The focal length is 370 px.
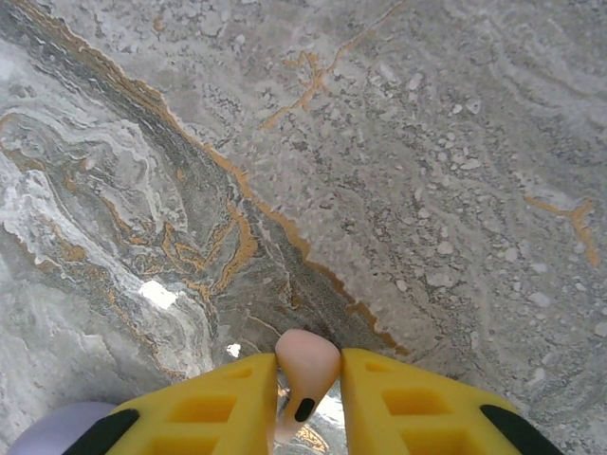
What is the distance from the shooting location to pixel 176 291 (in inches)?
3.91

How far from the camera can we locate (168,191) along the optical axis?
0.095 metres

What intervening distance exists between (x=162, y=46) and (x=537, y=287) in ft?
0.346

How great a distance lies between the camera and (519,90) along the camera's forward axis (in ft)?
0.258

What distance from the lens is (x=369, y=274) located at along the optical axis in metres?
0.090

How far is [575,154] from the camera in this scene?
0.259 ft

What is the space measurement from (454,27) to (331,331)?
2.97 inches

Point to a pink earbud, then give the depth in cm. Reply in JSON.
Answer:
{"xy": [305, 365], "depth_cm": 8.5}

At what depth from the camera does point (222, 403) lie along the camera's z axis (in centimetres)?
7.1

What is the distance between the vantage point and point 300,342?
3.44 inches

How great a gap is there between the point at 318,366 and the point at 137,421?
39 millimetres

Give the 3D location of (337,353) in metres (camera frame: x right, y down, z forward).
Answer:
(0.008, 0.030, 0.088)

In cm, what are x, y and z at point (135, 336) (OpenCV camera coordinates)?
(-4.8, 3.1, 10.4)

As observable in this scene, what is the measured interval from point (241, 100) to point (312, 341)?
6.0cm

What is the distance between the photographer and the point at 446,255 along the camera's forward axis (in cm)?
8.7

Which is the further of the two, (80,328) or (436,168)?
(80,328)

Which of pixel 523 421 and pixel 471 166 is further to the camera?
pixel 471 166
